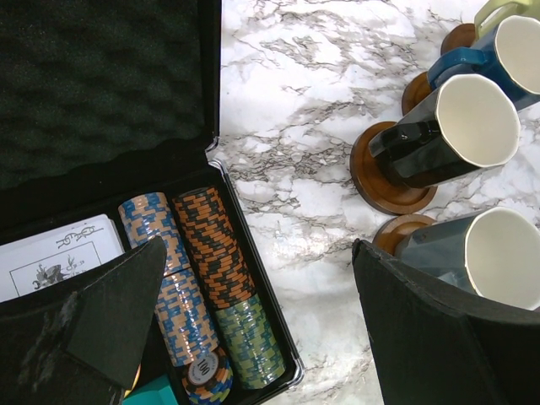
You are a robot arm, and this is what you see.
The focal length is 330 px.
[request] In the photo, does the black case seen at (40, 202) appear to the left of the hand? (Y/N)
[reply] Y.
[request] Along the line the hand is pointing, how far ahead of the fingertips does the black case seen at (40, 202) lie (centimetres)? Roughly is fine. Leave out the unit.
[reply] 8
